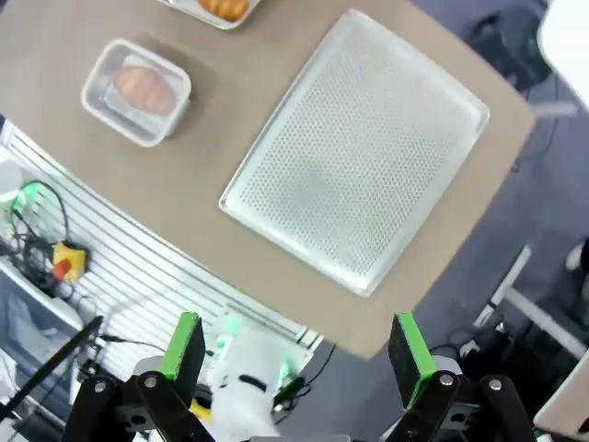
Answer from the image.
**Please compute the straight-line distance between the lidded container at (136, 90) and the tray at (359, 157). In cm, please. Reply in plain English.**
Roughly 38 centimeters in a straight line.

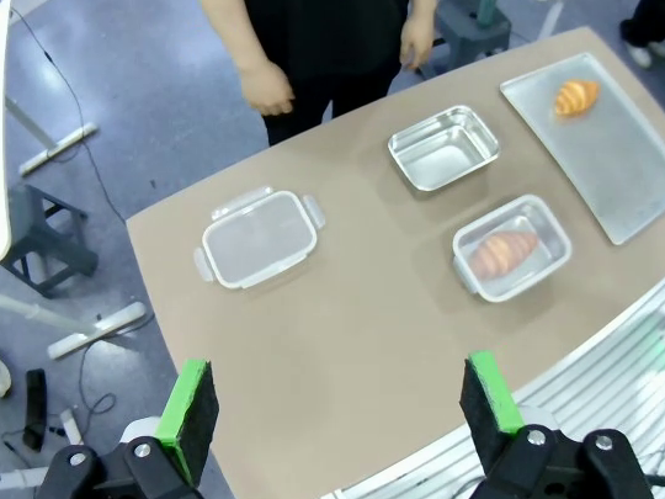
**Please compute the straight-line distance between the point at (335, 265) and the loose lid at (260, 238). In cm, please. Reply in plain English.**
Roughly 14 centimeters in a straight line.

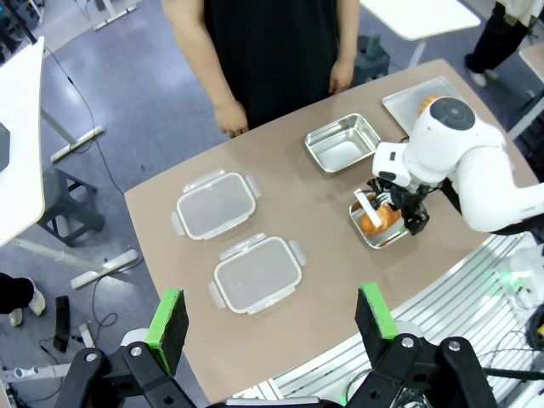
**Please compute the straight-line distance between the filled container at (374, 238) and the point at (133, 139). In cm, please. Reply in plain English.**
Roughly 174 centimeters in a straight line.

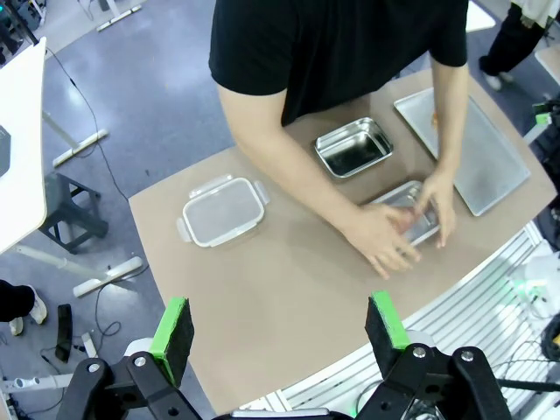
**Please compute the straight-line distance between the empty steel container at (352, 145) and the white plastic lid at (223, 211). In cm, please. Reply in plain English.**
Roughly 38 centimeters in a straight line.

